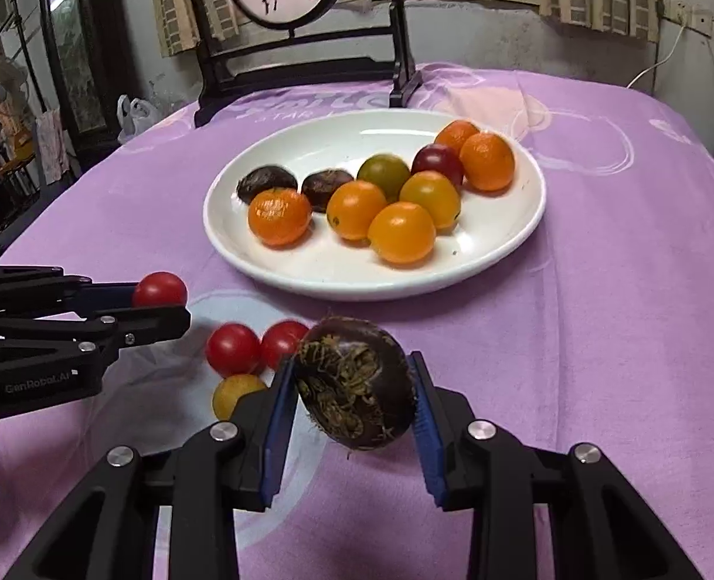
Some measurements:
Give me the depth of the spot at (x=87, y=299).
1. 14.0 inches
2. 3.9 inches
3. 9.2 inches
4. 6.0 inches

4

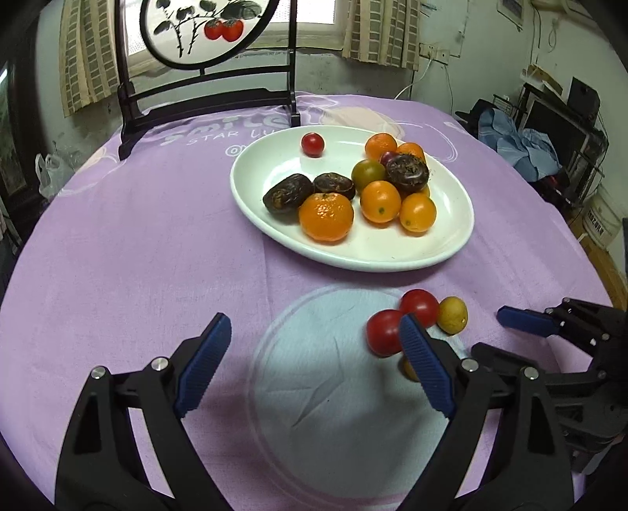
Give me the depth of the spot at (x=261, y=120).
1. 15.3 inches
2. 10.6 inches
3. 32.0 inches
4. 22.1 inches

1

